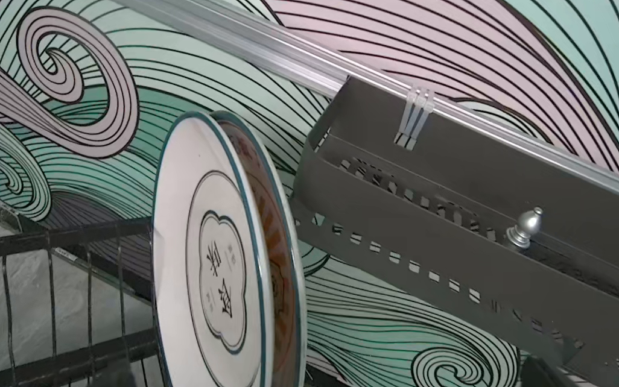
(1) Please report the distance between the lens and the orange-edged plate @ (283, 270).
[a] 0.20 m [b] 0.07 m [c] 0.33 m [d] 0.12 m
Solution: a
(2) The teal-rimmed plate @ (226, 294) nearer to the lens than the spot at pixel (481, 188)?
[a] No [b] Yes
Solution: b
(3) Find the depth of the spot at pixel (432, 144).
[a] 0.33 m [b] 0.18 m [c] 1.02 m [d] 0.58 m
Solution: a
(4) the camera and the spot at pixel (540, 61) more than 0.6 m apart?
[a] No [b] Yes
Solution: a
